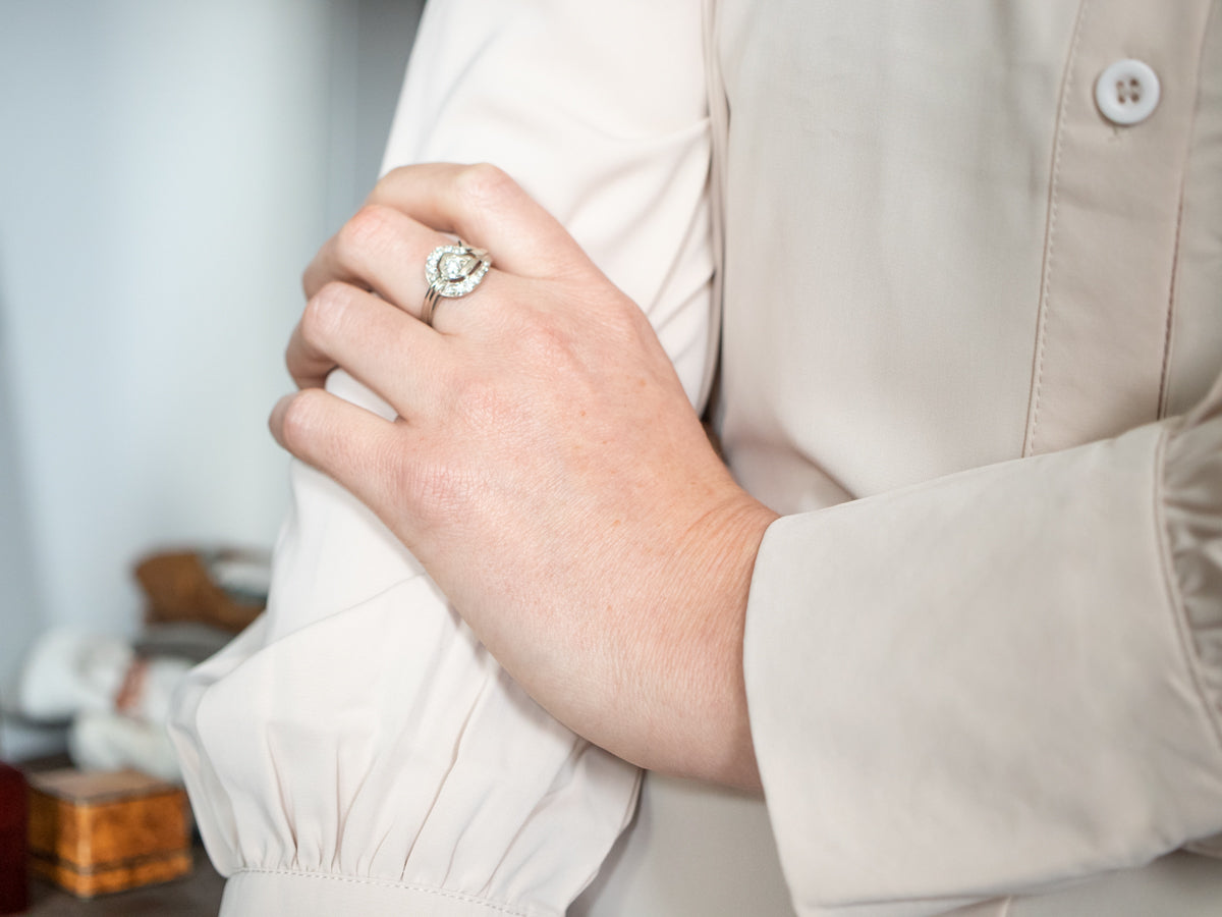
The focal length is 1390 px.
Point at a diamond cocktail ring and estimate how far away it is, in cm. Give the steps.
Pixel: (452, 274)
Endpoints: (421, 318), (477, 249)
Size in the image = sqrt((477 - 421)**2 + (318 - 249)**2) = 89 px
Real size ~ 2.1 cm
Depth = focal length * real size / size in the image = 1390 * 2.1 / 89 = 32.8 cm
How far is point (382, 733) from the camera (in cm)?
31.9
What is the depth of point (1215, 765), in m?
0.24
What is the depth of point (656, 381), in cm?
33.1
